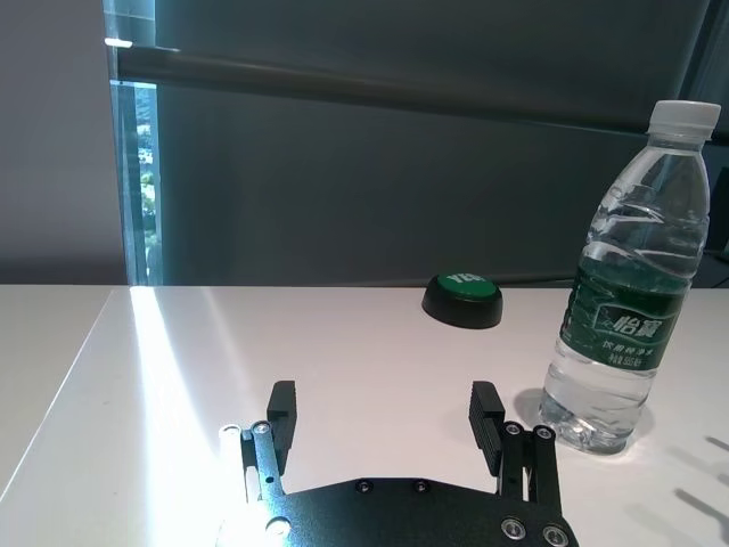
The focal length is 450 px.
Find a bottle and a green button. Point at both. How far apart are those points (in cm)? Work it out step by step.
Bottle: pixel (646, 238), depth ≈ 25.8 cm
Green button: pixel (472, 285), depth ≈ 48.3 cm
Offset across the image ≈ 5.7 cm
Depth offset = 48.3 − 25.8 = 22.5 cm
Distance = √(offset across the image² + depth offset²) = √(5.7² + 22.5²) = 23.2 cm
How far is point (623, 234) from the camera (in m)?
0.267
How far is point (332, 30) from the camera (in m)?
0.886
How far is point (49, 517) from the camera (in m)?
0.225
